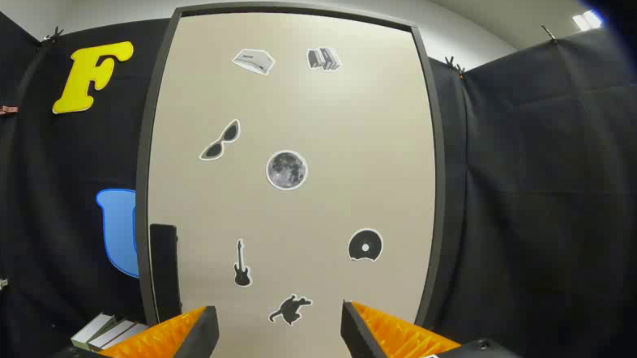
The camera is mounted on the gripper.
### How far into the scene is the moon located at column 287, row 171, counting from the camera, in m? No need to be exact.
0.29 m

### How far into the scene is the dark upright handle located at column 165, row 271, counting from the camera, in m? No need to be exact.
0.24 m

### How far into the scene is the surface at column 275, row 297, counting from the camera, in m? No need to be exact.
0.28 m

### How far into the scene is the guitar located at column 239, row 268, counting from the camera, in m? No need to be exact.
0.27 m

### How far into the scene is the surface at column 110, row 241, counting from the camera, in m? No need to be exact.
0.48 m

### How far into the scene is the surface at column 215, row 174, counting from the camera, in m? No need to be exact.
0.28 m

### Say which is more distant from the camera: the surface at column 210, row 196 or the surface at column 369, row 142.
the surface at column 369, row 142

